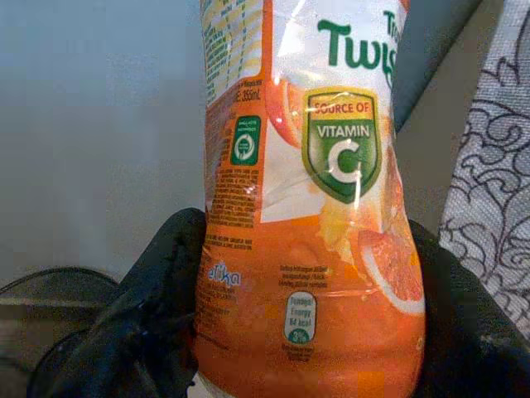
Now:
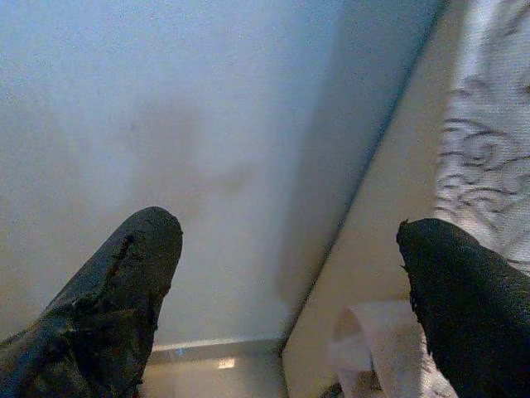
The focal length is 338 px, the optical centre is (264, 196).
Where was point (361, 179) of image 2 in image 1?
hidden
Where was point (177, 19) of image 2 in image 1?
out of view
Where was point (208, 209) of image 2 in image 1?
hidden
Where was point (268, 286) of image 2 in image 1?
hidden
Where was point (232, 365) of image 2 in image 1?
hidden
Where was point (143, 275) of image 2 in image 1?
on the gripper
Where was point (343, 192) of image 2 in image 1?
hidden
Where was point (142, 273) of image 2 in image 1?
on the gripper
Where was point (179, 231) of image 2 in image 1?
on the gripper
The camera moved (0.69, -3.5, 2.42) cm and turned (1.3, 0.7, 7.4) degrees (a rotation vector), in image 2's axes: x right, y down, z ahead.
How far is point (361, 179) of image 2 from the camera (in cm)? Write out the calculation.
Same point in image 1: hidden, so can't triangulate
Estimated depth ≈ 38.6 cm
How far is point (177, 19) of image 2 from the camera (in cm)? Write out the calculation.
Same point in image 1: out of view, so can't triangulate
Estimated depth ≈ 23.5 cm
